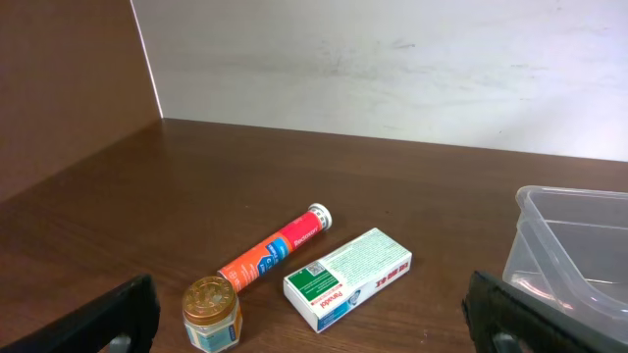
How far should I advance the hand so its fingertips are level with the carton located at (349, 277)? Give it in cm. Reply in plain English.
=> Looking down the gripper's axis, the fingertips are behind the carton located at (349, 277) by 14.5 cm.
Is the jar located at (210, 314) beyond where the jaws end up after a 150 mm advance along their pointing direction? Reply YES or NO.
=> NO
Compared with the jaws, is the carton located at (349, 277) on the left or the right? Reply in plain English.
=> The carton located at (349, 277) is positioned to the gripper's right.
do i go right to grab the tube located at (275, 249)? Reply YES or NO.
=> NO
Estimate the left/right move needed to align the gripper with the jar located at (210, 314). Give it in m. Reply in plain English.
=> The lateral move that lines the hand up with the jar located at (210, 314) is 0.075 m to the left.
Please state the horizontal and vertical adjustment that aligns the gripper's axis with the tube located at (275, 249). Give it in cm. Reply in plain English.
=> To line the gripper up with the tube located at (275, 249) in its own frame, it should move 4.0 cm to the left and 13.5 cm down.
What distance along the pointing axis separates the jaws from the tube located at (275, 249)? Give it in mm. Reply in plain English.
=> Along the gripper's pointing direction, the tube located at (275, 249) lies ahead of the fingertips by 186 mm.
